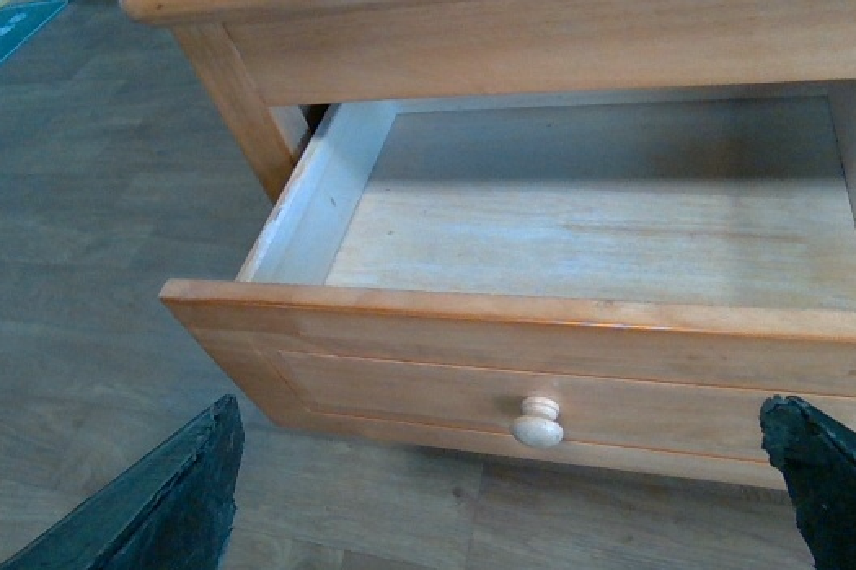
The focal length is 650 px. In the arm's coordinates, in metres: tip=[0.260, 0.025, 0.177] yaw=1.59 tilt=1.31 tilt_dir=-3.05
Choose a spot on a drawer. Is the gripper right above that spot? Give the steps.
Drawer: pixel (661, 259)
Where the gripper would land: below the image
Error right in the image ≈ 0.075 m
Error up in the image ≈ 0.229 m
Image right, in the arm's axes = (cos(yaw), sin(yaw)) = (cos(1.59), sin(1.59)) = (-0.019, 1.000)
Image up, in the arm's axes = (-sin(yaw), cos(yaw)) = (-1.000, -0.019)
Move = error right * image right + error up * image up = 0.075 * (-0.019, 1.000) + 0.229 * (-1.000, -0.019) = (-0.230, 0.071) m
Goal = tip + move = (0.260, 0.025) + (-0.230, 0.071) = (0.030, 0.096) m
Length of the move = sqrt((-0.230)^2 + 0.071^2) = 0.241 m
Lined up (within 0.02 m)? 0.241 >= 0.02, so no
